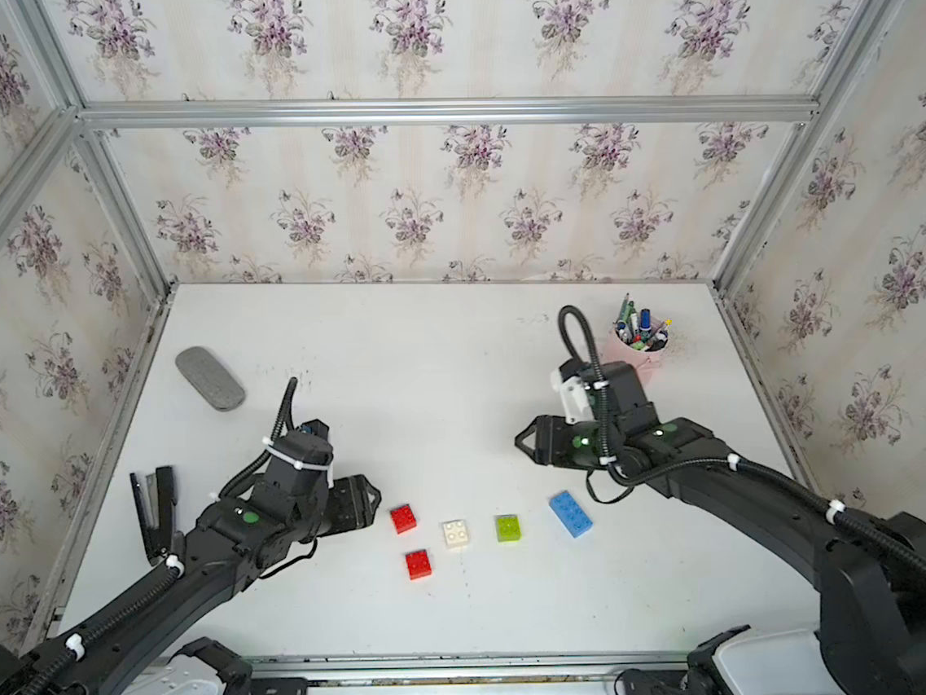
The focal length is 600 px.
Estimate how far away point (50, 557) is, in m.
0.905
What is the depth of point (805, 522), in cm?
48.5
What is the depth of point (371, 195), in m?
1.113
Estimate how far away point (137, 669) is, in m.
0.477
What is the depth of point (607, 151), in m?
1.053
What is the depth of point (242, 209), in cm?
112.9
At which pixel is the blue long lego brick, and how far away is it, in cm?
(576, 520), 89.5 cm
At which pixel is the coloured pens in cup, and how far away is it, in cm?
(634, 327), 102.6 cm
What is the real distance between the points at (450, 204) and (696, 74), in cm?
45.7
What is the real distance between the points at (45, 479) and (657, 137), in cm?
113.8
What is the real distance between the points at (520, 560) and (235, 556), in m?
0.462
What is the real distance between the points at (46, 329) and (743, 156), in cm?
119.7
